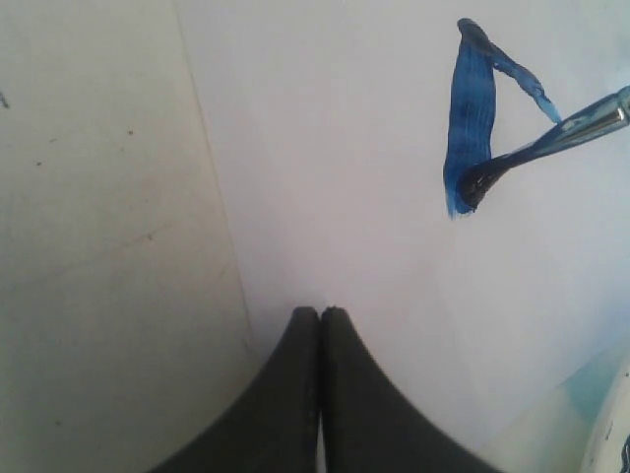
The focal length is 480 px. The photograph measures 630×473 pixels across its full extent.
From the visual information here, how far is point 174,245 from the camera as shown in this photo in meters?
0.12

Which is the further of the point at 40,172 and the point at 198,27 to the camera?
the point at 198,27

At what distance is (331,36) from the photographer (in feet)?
0.56

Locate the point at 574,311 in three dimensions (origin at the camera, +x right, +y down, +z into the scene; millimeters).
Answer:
(114, 43, 214)

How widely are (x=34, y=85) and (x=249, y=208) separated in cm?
5.7

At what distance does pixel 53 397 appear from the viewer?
0.09 meters

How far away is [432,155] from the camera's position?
0.19 m

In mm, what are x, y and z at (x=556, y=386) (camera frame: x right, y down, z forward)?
(96, 68, 192)

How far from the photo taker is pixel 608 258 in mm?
246

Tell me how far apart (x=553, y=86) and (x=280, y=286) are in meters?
0.21

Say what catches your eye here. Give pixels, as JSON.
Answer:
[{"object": "brush", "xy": [582, 120]}]

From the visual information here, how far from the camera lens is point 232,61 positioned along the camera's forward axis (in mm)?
142

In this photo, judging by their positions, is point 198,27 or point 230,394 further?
point 198,27

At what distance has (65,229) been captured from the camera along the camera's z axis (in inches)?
4.08

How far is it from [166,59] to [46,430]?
9.0 cm

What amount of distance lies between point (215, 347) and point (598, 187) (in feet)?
0.76

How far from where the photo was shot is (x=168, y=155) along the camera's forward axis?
12.2 cm

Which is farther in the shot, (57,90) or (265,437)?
(57,90)
